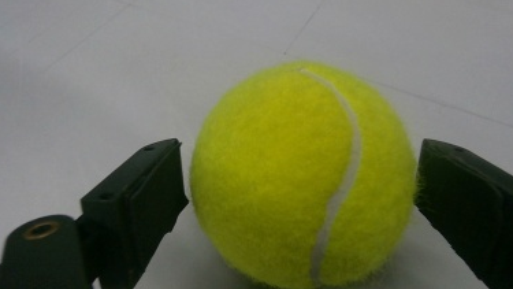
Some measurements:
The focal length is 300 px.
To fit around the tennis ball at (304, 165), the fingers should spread 57 mm.
